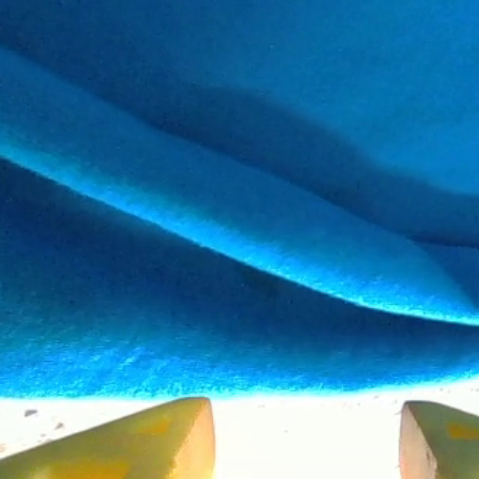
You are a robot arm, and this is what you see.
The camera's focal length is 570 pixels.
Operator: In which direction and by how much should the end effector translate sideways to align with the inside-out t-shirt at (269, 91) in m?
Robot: 0.008 to the left
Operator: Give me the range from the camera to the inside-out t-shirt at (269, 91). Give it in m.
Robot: 0.118
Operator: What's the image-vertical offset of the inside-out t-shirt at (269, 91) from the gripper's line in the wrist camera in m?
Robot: 0.043 up
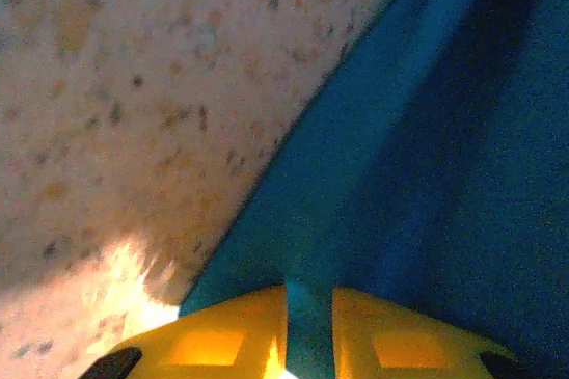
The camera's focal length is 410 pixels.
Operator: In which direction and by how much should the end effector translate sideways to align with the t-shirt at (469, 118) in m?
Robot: 0.030 to the right
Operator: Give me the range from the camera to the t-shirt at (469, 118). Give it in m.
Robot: 0.075
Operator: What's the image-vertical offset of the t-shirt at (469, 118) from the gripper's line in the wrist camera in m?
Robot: 0.045 up
